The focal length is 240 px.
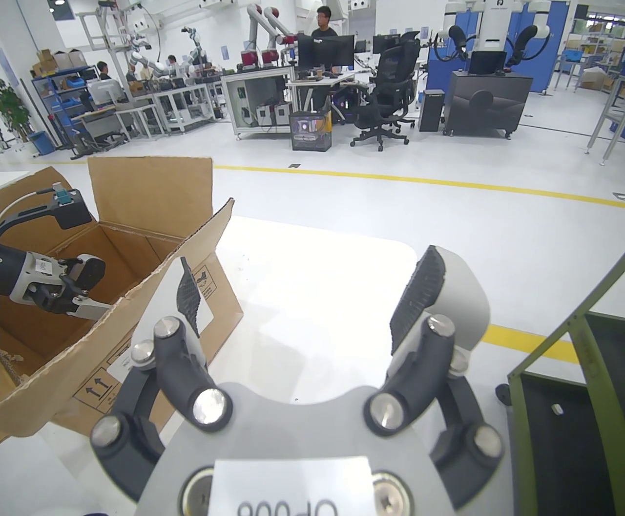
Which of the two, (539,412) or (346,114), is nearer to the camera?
(539,412)

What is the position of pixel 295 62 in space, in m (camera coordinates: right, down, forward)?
(-0.144, -2.553, 2.987)

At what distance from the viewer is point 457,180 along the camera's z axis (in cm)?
207.0

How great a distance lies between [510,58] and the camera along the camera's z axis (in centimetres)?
244.9

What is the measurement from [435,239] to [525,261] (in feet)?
1.64

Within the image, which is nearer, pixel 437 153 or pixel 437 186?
pixel 437 186

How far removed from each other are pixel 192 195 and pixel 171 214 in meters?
0.07

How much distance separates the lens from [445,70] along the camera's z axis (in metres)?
3.22

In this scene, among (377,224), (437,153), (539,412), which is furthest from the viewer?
(437,153)

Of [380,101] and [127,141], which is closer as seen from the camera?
[380,101]

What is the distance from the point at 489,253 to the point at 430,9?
5.98 metres

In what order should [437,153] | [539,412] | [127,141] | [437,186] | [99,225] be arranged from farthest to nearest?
[127,141], [437,153], [437,186], [539,412], [99,225]

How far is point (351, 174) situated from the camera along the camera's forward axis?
233.2 centimetres

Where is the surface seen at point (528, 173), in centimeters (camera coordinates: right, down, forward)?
(212.6, -76.9, 206.3)

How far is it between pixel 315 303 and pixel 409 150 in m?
2.85

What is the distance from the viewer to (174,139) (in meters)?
4.24

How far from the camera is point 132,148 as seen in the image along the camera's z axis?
13.441 feet

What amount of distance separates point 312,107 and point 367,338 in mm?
3343

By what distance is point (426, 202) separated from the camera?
6.020ft

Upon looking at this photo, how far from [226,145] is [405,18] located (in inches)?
189.03

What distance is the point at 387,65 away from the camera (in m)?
2.35

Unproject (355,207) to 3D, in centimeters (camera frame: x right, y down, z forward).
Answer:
(39.4, -35.9, 185.8)

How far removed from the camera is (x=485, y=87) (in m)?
2.59
